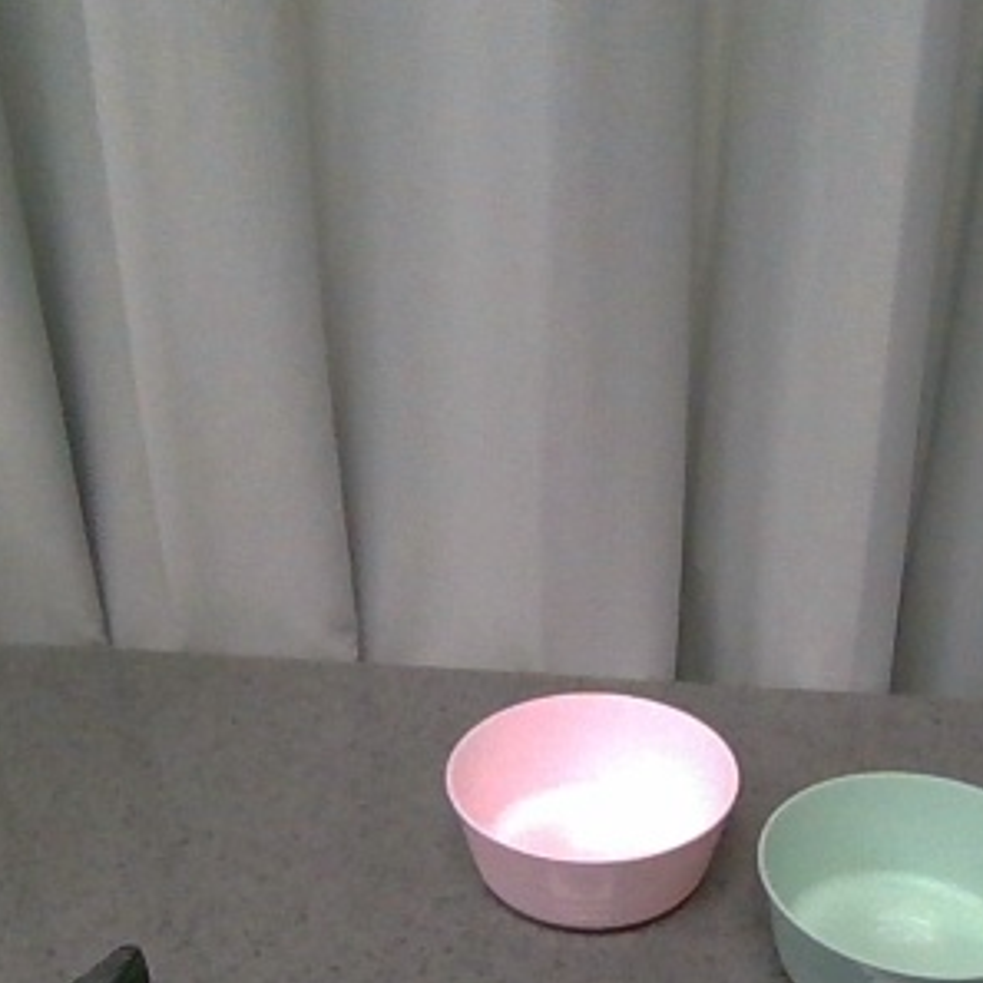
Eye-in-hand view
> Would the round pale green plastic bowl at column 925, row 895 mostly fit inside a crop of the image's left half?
no
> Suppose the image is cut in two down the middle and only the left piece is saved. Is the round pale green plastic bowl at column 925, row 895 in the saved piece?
no
